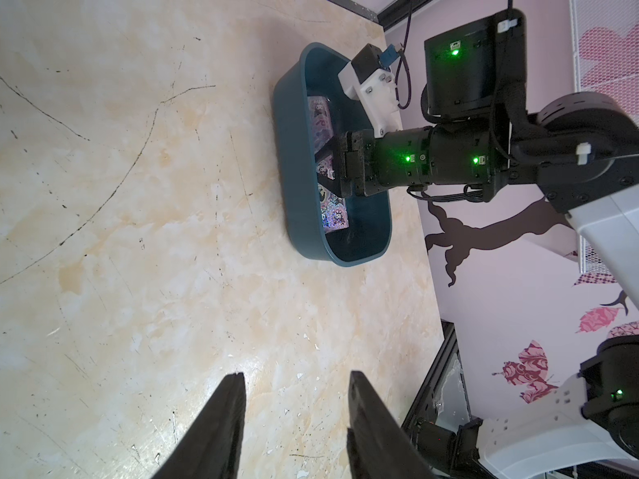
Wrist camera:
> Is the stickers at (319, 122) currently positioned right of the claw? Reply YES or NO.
YES
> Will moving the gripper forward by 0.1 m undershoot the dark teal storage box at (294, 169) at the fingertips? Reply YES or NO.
YES
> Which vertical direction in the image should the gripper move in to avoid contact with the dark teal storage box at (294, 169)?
Down
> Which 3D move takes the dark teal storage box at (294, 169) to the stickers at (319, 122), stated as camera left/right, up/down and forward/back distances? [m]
Right: 0.037 m; up: 0.080 m; forward: 0.082 m
